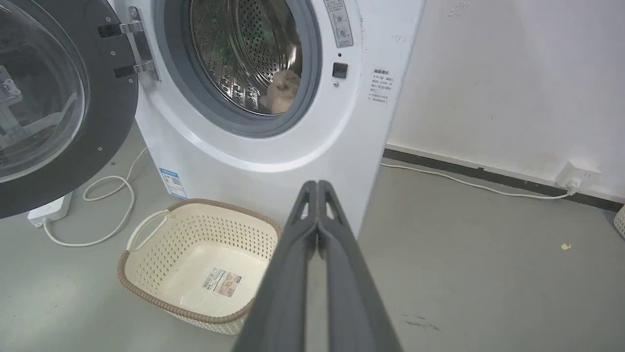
Query: What is the depth value of the spot at pixel <117, 139>, in inches?
Result: 19.4 inches
Query: What is the depth value of the spot at pixel <92, 129>, in inches?
Result: 17.4 inches
Query: What is the depth value of the wall socket at <574, 173>, in inches?
Result: 30.9 inches
Query: What is the depth value of the spot at pixel <174, 289>, in inches?
Result: 22.2 inches
Query: What is the depth value of the spot at pixel <390, 167>, in inches?
Result: 38.9 inches
Query: What is the depth value of the spot at pixel <86, 311>, in inches?
Result: 20.5 inches
Query: What depth would a depth sensor at the camera report for the spot at pixel <492, 58>, in inches?
Result: 27.8 inches
